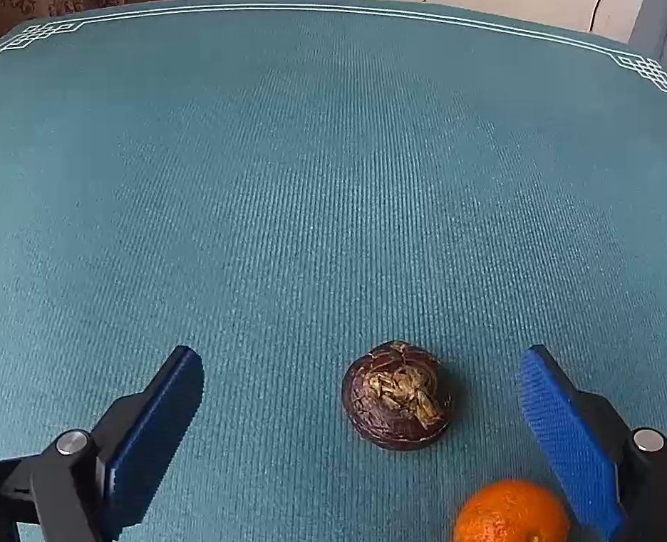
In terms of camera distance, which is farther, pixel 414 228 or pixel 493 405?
pixel 414 228

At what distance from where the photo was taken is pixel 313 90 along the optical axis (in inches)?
10.56

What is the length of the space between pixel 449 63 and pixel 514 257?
0.604 feet

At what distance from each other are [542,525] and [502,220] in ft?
0.501

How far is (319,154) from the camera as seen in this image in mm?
233

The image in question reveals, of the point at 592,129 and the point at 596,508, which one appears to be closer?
the point at 596,508

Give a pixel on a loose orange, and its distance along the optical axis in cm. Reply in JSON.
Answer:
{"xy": [512, 530], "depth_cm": 11.0}

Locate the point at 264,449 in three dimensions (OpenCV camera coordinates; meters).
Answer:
(-0.026, 0.065, 0.150)

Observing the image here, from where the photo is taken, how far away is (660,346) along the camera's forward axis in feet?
0.584

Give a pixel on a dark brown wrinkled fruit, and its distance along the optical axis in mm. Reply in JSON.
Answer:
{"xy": [397, 397], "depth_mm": 141}

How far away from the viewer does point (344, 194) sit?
218mm

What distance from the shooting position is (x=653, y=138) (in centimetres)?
27.9

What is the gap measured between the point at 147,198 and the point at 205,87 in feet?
0.334

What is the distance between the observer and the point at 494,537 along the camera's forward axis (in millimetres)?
110

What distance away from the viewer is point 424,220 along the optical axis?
0.212 meters

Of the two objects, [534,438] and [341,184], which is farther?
[341,184]

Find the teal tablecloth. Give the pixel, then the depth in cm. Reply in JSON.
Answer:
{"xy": [254, 195], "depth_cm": 21.3}

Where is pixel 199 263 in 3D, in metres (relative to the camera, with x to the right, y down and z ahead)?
(-0.060, -0.003, 0.190)

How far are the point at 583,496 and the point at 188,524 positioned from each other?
0.127 m

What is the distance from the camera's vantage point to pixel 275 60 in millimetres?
287
